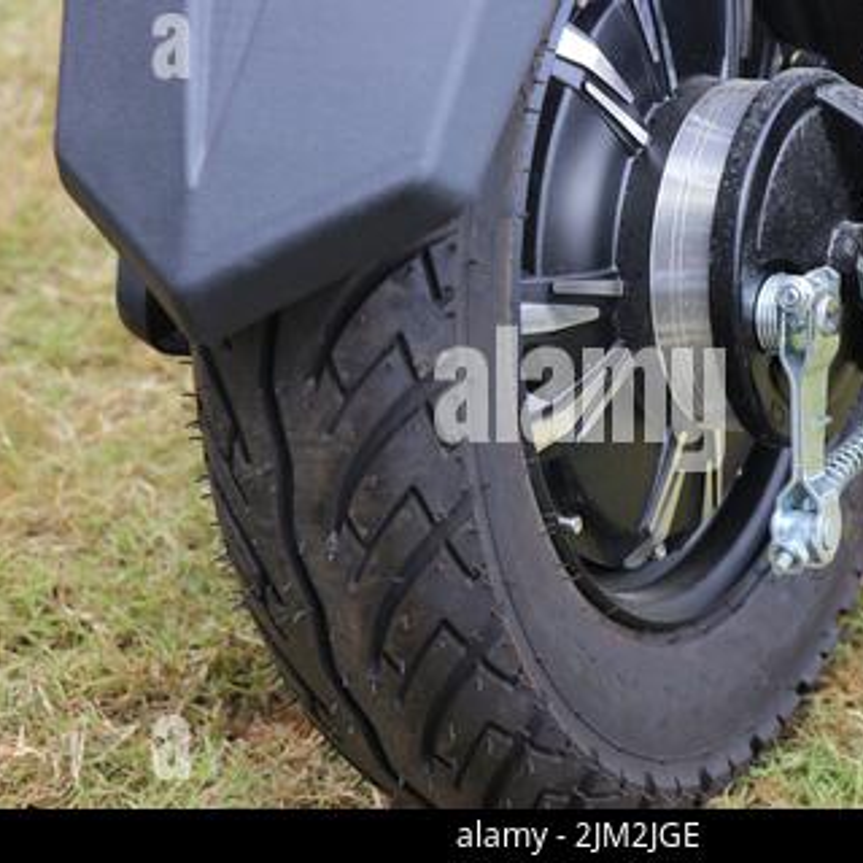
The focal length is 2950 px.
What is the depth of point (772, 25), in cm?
119.1
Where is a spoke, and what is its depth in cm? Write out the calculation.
Pixel: (662, 500)
Opposite edges: (643, 564), (683, 432)
Size in the image = √((683 - 643)² + (564 - 432)²) = 138 px
Physical size ≈ 5.4 cm
Depth = focal length × physical size / size in the image = 2950 × 5.4 / 138 = 115.4 cm
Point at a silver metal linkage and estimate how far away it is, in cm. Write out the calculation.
Pixel: (807, 376)
Opposite edges: (821, 271), (823, 567)
Size in the image = √((823 - 821)² + (567 - 271)²) = 296 px
Physical size ≈ 10.9 cm
Depth = focal length × physical size / size in the image = 2950 × 10.9 / 296 = 108.6 cm
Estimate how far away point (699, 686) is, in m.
1.16
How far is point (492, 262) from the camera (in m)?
0.99
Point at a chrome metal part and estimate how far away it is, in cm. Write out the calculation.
Pixel: (691, 222)
Opposite edges: (675, 389), (716, 87)
Size in the image = √((716 - 675)² + (389 - 87)²) = 305 px
Physical size ≈ 11.1 cm
Depth = focal length × physical size / size in the image = 2950 × 11.1 / 305 = 107.4 cm
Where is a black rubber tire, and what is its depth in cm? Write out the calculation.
Pixel: (475, 562)
Opposite edges: (222, 346), (718, 788)
Size in the image = √((718 - 222)² + (788 - 346)²) = 664 px
Physical size ≈ 22.8 cm
Depth = focal length × physical size / size in the image = 2950 × 22.8 / 664 = 101.3 cm
